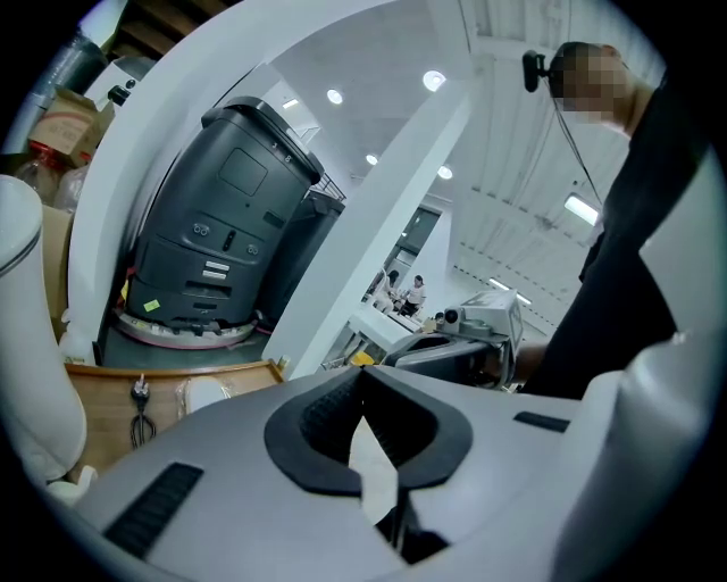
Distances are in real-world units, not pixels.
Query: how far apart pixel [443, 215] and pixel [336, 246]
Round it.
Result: About 21 feet.
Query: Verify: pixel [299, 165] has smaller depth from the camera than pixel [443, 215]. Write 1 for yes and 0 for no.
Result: 1
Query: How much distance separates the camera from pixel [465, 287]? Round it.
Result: About 17 feet.
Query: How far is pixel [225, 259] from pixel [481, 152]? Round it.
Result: About 8 feet.
